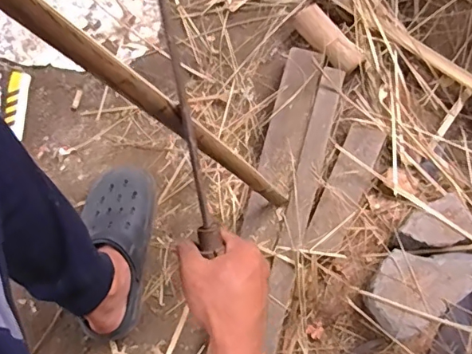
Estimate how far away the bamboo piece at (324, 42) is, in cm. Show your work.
Opposite edges: (299, 10), (355, 69)
Actual size ~ 14.0 cm
Size in the image = sqrt((355 - 299)**2 + (69 - 10)**2) = 81 px
Focal length ~ 490 px
Distance = focal length * actual size / size in the image = 490 * 14.0 / 81 = 84.7 cm
